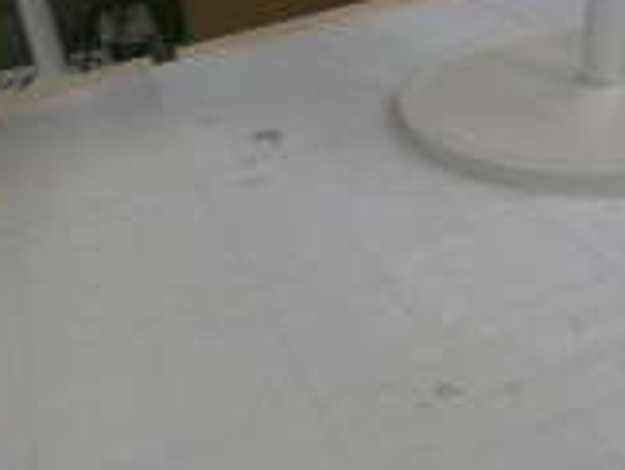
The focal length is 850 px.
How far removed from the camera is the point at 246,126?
1.634 ft

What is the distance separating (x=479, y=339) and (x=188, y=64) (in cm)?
38.4

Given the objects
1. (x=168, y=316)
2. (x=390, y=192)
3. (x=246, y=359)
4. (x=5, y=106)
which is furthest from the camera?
(x=5, y=106)

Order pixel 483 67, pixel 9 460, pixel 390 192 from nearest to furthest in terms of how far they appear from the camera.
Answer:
pixel 9 460 → pixel 390 192 → pixel 483 67

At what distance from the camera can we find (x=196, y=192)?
1.420 feet

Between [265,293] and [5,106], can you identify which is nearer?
[265,293]

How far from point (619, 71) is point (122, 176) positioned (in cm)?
26.6

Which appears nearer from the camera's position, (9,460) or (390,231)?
(9,460)

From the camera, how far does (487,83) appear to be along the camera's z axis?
18.60 inches

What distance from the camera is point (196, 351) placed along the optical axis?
314mm

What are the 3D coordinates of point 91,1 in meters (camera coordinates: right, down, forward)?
(-0.670, -0.701, 2.554)

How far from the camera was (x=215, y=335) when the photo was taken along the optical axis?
1.052 ft

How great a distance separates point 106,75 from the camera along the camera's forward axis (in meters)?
0.625

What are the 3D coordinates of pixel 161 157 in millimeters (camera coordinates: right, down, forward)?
(-86, -44, 478)

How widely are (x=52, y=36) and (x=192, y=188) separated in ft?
6.904

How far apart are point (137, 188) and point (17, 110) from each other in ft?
0.627

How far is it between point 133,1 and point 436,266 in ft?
7.995

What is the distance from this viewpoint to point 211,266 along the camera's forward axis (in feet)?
1.203

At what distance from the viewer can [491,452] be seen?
0.823ft

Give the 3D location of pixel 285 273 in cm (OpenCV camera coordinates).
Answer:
(-1.2, 1.6, 35.2)

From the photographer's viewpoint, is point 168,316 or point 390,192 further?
point 390,192

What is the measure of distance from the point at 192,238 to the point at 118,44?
2.313 meters

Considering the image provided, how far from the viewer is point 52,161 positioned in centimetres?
49.8
